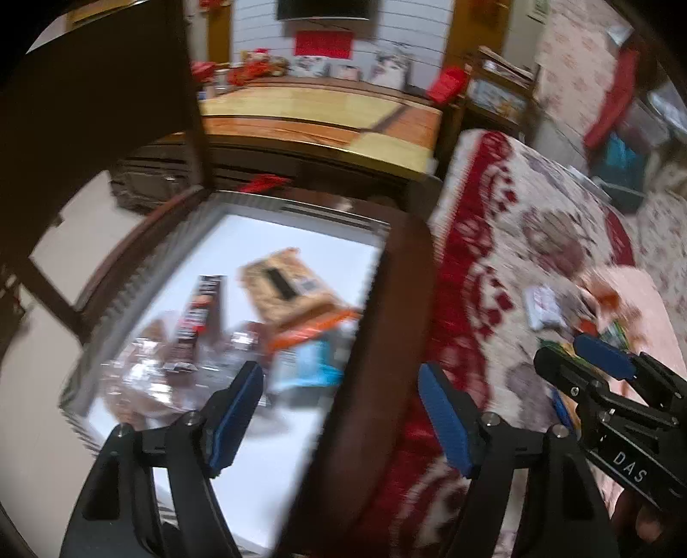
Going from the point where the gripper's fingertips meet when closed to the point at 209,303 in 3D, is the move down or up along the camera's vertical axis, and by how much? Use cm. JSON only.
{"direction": "up", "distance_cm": 2.8}

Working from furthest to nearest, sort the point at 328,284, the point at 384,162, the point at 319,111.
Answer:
the point at 319,111, the point at 384,162, the point at 328,284

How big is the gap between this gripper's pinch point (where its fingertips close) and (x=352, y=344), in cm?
10.0

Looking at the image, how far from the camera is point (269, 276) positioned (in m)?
0.226

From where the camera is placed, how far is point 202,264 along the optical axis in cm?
27.1

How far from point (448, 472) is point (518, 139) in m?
1.449

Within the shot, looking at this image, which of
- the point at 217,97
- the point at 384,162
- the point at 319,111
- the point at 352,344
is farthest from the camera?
the point at 217,97

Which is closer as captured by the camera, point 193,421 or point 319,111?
point 193,421

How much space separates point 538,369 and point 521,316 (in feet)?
0.653

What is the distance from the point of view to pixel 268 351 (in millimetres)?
175

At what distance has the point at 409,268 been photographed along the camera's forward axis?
0.960 ft

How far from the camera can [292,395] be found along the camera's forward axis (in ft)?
0.640

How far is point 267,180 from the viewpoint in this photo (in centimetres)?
36.9

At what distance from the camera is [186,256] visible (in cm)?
27.5

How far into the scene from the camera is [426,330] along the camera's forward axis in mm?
246

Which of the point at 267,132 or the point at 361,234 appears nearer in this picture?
the point at 361,234

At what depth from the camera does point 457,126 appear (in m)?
1.055

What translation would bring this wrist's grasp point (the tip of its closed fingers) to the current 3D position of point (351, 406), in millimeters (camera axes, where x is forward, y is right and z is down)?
(65, 9, 53)

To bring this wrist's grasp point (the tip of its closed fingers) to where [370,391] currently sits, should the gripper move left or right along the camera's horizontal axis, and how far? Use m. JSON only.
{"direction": "right", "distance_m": 0.025}

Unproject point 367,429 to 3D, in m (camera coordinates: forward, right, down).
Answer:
(0.186, 0.021, 0.103)

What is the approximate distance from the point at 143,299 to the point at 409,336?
278 millimetres

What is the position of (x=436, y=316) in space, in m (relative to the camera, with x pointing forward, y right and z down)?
(0.282, 0.108, 0.023)

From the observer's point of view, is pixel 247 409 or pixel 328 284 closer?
pixel 247 409

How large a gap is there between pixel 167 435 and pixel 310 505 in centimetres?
14.0

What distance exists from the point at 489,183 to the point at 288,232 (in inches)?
14.42

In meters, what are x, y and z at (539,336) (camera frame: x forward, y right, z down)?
(0.261, 0.253, 0.051)

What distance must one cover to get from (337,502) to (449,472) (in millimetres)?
99
